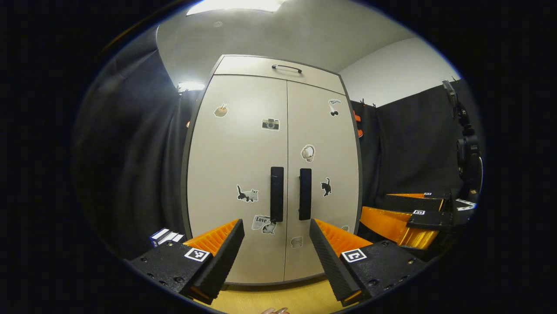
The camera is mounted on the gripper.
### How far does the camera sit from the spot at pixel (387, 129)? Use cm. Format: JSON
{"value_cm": 95.7}

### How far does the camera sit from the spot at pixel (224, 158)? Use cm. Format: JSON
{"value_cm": 31.5}

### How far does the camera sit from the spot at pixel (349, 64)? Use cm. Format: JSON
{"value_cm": 144.9}

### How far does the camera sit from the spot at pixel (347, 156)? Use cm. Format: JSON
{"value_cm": 39.7}

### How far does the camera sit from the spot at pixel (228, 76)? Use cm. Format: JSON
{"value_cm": 35.9}

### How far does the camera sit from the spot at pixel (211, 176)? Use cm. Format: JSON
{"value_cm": 30.0}

